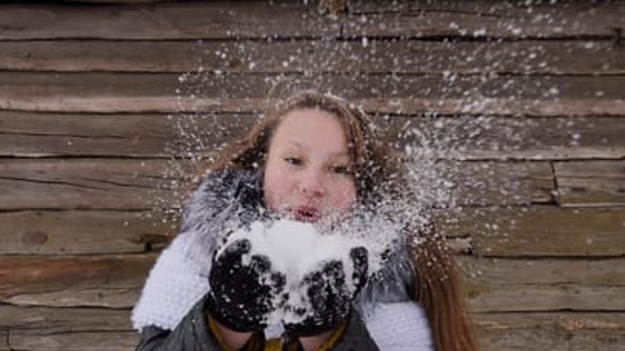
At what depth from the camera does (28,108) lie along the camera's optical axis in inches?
117

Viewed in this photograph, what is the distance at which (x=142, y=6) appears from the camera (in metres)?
2.94

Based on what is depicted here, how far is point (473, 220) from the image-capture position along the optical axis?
2979 mm

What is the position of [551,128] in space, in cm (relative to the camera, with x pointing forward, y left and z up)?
(301, -110, 22)

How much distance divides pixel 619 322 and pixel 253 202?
7.39 feet

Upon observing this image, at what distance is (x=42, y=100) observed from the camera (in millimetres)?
2958

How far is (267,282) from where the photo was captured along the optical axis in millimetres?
1014

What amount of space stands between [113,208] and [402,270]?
5.94 ft

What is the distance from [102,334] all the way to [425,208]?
181 centimetres

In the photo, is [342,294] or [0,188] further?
[0,188]

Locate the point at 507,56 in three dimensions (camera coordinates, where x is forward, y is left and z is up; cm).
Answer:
(297, -88, 54)

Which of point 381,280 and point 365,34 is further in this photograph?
point 365,34

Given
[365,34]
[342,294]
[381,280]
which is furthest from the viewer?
[365,34]

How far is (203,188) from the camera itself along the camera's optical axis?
1.56 m

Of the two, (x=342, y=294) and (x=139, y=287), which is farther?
(x=139, y=287)

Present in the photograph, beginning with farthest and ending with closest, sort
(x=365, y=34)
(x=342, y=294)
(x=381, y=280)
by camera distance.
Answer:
(x=365, y=34)
(x=381, y=280)
(x=342, y=294)

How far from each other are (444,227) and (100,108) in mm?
1648

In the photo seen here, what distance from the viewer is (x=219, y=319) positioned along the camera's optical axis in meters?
1.11

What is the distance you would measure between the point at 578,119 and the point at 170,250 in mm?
2212

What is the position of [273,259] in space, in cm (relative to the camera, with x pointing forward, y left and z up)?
(102, 6, -13)

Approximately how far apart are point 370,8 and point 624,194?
1.43 metres

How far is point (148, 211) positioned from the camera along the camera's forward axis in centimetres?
296

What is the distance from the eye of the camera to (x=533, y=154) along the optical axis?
9.83 feet
